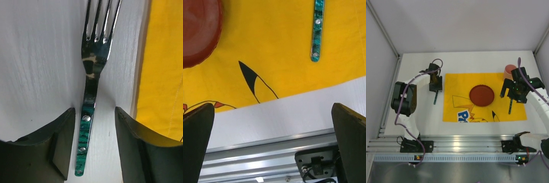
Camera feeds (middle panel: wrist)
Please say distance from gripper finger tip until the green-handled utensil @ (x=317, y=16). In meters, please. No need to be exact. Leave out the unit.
0.16
